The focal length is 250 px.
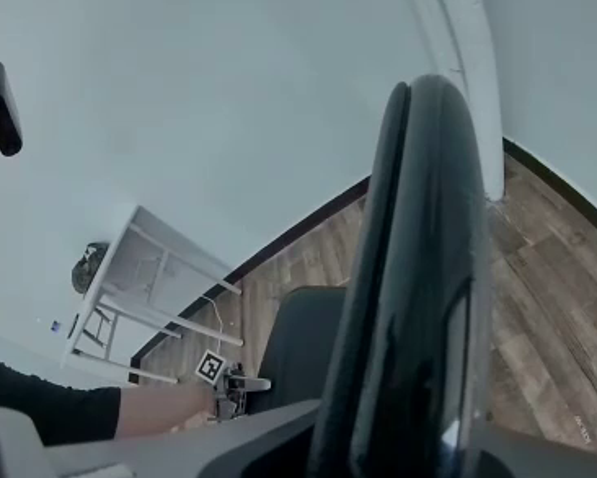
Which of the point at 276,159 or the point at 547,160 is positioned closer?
the point at 547,160

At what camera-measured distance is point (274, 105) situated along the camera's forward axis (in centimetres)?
104.3

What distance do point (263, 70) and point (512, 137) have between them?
1.090 m

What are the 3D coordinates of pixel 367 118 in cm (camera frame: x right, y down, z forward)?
(29.6, -57.3, 108.9)

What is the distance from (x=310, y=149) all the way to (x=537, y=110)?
0.959m

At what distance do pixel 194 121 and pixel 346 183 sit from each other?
77.6 cm

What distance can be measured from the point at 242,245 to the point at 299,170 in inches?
22.66

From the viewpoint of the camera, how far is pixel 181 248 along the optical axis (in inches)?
58.49

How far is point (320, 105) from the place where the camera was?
1.051 meters

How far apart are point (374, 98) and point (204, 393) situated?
4.088ft

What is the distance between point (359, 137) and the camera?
1150 mm

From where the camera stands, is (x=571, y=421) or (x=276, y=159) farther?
(x=276, y=159)

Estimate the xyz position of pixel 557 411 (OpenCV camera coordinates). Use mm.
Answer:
(671, 451, 318)

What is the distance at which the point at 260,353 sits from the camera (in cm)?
120.8

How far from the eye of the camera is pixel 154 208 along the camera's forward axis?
51.11 inches

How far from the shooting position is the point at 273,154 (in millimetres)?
1186

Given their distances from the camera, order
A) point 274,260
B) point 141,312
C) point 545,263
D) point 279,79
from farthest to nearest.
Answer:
point 141,312 > point 274,260 > point 279,79 > point 545,263

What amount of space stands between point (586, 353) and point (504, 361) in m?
0.257

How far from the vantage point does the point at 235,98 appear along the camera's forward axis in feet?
3.321

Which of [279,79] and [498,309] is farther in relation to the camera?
[279,79]

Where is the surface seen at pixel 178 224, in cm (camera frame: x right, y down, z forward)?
(-66.2, -9.2, 137.7)

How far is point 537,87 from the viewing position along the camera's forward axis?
0.529 m

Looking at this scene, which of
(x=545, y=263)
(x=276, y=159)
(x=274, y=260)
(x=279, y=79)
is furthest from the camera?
(x=274, y=260)
